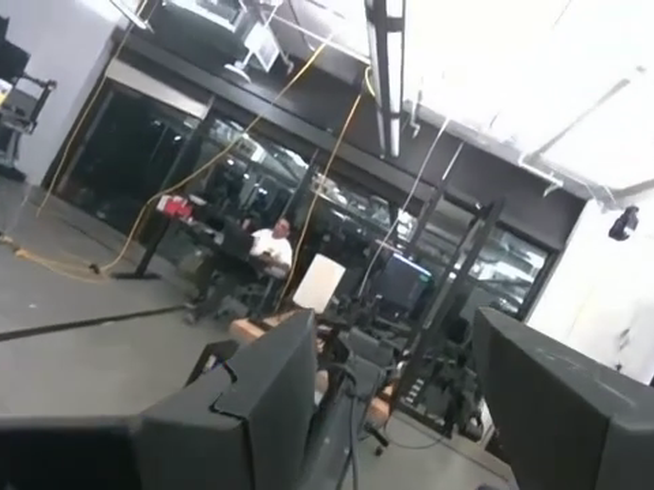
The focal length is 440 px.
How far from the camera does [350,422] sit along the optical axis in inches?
19.03

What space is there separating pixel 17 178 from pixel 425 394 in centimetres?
545.7

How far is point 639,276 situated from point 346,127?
3.280 meters

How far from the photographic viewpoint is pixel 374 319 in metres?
3.424

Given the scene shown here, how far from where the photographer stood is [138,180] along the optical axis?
5269 millimetres

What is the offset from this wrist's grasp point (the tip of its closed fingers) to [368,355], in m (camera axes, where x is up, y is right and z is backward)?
(-0.125, 0.036, -0.464)

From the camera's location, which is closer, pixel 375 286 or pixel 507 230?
pixel 375 286

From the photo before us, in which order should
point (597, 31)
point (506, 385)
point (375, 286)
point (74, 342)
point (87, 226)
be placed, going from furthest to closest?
point (87, 226) → point (375, 286) → point (74, 342) → point (597, 31) → point (506, 385)

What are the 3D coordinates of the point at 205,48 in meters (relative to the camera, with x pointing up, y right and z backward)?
(2.268, -1.394, -5.197)

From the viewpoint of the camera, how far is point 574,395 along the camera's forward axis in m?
0.062

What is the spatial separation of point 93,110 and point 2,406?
4.252 metres

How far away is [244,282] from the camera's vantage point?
4704mm

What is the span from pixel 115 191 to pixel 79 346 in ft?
9.279

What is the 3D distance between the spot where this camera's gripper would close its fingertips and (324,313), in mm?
2064

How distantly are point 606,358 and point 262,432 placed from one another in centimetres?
470.0

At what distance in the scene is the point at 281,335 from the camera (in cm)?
8.8

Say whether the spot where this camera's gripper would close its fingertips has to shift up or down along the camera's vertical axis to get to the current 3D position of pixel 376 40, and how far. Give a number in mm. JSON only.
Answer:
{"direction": "up", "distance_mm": 1108}

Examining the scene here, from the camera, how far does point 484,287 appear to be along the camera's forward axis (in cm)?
467.0

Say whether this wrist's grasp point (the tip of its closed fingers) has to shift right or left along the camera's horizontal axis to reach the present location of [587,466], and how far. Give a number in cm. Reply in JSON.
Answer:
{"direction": "right", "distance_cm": 1.9}

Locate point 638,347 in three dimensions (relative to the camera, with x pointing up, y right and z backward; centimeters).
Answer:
(-93.1, 281.6, -374.2)

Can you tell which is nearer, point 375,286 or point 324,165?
point 375,286

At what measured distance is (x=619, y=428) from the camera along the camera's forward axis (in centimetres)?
5.3

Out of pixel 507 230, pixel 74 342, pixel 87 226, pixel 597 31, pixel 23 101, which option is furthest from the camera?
pixel 87 226

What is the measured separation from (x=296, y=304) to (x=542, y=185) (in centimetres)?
342.1

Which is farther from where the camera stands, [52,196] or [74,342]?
[52,196]

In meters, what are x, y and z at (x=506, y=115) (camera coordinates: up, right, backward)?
(1.141, 1.571, -3.752)

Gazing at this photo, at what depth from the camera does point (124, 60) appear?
17.741 ft
